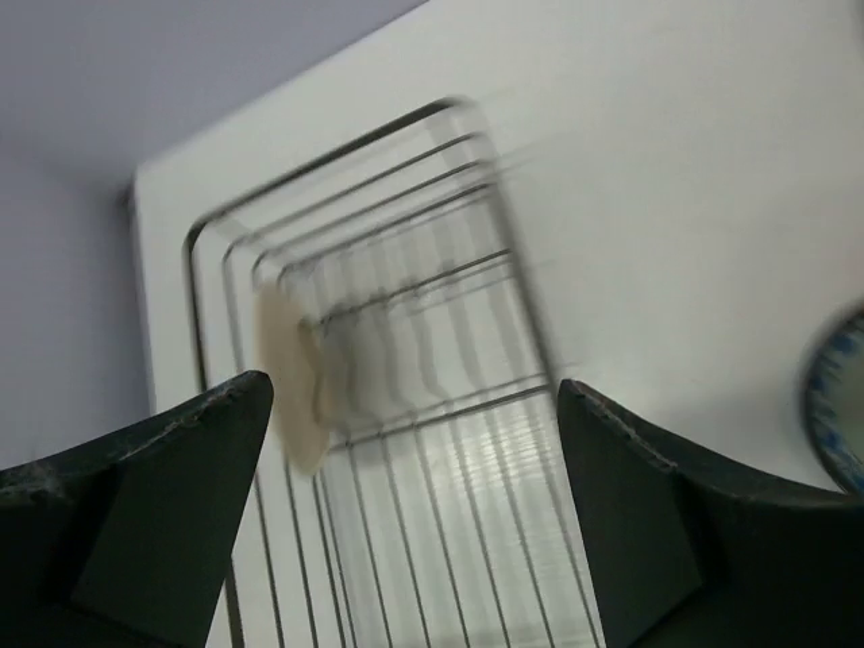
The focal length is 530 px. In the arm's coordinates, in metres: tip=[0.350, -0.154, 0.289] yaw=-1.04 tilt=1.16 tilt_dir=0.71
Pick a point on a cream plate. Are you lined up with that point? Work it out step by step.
Cream plate: pixel (286, 392)
Going straight down, the gripper lands at: (565, 433)
Gap right in the image ≈ -0.171 m
Gap up in the image ≈ 0.025 m
Image right, in the arm's axes = (cos(yaw), sin(yaw)) = (cos(-1.04), sin(-1.04)) = (0.506, -0.862)
Image up, in the arm's axes = (-sin(yaw), cos(yaw)) = (0.862, 0.506)
Move = gap right × image right + gap up × image up = -0.171 × (0.506, -0.862) + 0.025 × (0.862, 0.506) = (-0.065, 0.160) m
Target = tip + move = (0.350, -0.154) + (-0.065, 0.160) = (0.285, 0.006) m
Distance to move = √((-0.065)² + 0.160²) = 0.173 m
Lined up (within 0.02 m)? 0.173 ≥ 0.02, so no
